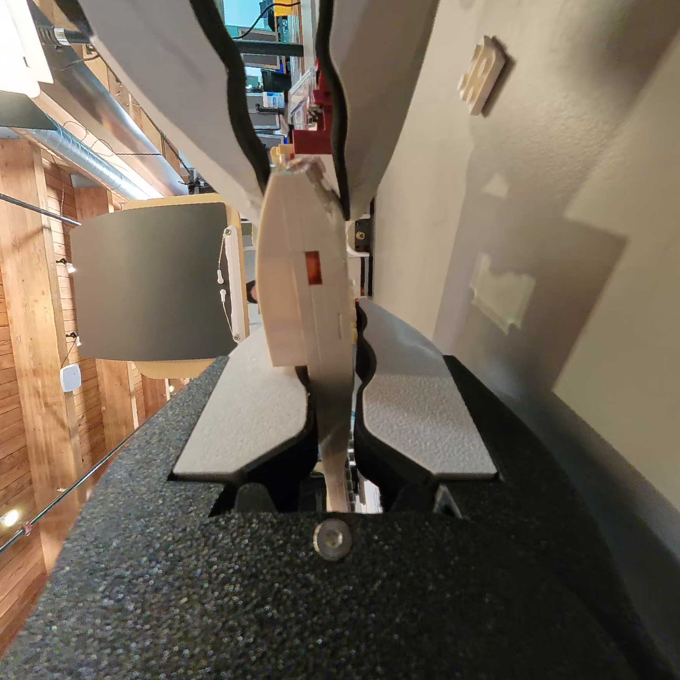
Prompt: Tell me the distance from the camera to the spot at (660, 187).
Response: 60mm.

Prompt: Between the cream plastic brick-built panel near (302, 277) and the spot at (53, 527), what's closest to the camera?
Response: The cream plastic brick-built panel near (302, 277).

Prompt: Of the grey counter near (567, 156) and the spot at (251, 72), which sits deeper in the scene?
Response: The spot at (251, 72).

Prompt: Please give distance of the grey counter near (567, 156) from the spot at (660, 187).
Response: 25mm.

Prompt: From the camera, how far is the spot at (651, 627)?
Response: 71mm.

